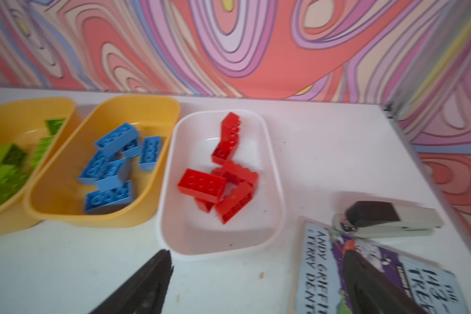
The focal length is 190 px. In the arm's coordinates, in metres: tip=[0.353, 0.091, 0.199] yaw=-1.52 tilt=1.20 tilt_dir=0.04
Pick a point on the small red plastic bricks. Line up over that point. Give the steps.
Small red plastic bricks: at (216, 180)
Going straight down, the gripper lands at: (250, 302)
Offset right in the image ≈ -0.051 m
Offset up in the image ≈ 0.132 m
Image right, in the arm's axes = (cos(yaw), sin(yaw)) = (cos(-1.52), sin(-1.52)) = (0.051, -0.999)
Image up, in the arm's axes = (-sin(yaw), cos(yaw)) = (0.999, 0.051)
Move = offset right * image right + offset up * image up = -0.051 * (0.051, -0.999) + 0.132 * (0.999, 0.051) = (0.129, 0.058) m
Target = tip + move = (0.353, 0.091) + (0.129, 0.058) = (0.482, 0.149) m
Length of the move = sqrt(0.129^2 + 0.058^2) = 0.141 m
Lined up before moving (within 0.02 m)? 0.141 >= 0.02, so no
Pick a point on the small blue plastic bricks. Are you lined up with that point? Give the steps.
Small blue plastic bricks: at (111, 168)
Going straight down, the gripper lands at: (250, 302)
Offset right in the image ≈ -0.236 m
Offset up in the image ≈ 0.169 m
Image right, in the arm's axes = (cos(yaw), sin(yaw)) = (cos(-1.52), sin(-1.52)) = (0.051, -0.999)
Image up, in the arm's axes = (-sin(yaw), cos(yaw)) = (0.999, 0.051)
Move = offset right * image right + offset up * image up = -0.236 * (0.051, -0.999) + 0.169 * (0.999, 0.051) = (0.157, 0.244) m
Target = tip + move = (0.353, 0.091) + (0.157, 0.244) = (0.510, 0.335) m
Length of the move = sqrt(0.157^2 + 0.244^2) = 0.290 m
Lined up (within 0.02 m)? 0.290 >= 0.02, so no
